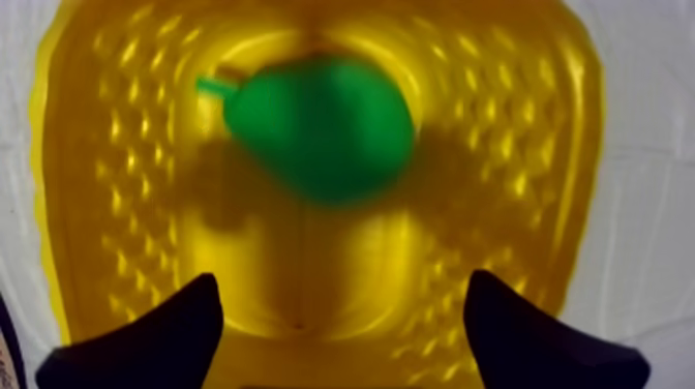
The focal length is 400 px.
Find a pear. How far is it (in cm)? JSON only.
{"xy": [321, 129], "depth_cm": 19.1}
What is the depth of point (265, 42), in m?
0.177
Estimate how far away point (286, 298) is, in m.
0.220
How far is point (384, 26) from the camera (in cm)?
17.5
